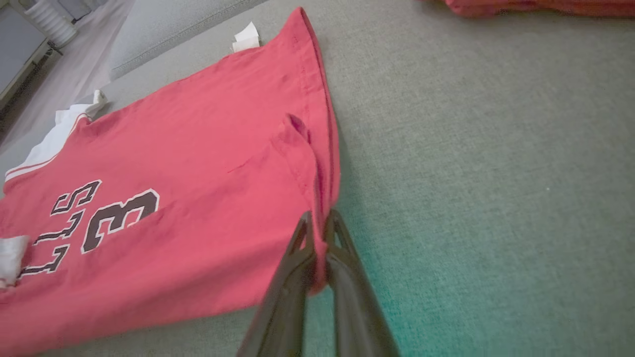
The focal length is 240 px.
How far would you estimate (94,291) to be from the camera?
146mm

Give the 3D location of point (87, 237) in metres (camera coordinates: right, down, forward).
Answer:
(-0.187, 0.032, 0.191)

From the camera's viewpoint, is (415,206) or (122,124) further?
(122,124)

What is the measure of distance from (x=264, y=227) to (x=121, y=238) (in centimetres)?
10.9

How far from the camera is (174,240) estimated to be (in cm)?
15.4

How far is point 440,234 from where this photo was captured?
129mm

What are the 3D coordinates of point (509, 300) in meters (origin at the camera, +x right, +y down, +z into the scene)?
(0.089, 0.048, 0.111)

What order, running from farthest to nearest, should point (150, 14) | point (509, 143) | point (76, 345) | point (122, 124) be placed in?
point (150, 14), point (122, 124), point (76, 345), point (509, 143)

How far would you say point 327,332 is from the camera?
129mm

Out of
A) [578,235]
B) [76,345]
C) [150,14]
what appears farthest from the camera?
[150,14]

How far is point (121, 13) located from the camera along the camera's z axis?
2.231 meters

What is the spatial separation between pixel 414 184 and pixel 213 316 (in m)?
0.145

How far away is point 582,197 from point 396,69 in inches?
5.32

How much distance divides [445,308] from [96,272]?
0.219 m

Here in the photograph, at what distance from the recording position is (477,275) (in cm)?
11.8

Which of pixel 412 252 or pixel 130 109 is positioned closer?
pixel 412 252

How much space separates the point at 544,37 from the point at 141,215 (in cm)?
31.1

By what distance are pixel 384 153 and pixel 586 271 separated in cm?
11.2

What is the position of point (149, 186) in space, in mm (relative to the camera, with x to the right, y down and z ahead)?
(-133, -9, 191)

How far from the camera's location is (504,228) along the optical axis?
4.78 inches

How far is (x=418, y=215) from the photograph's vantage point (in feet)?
0.442

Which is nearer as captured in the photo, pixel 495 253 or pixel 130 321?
pixel 495 253

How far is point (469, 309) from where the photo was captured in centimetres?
11.5
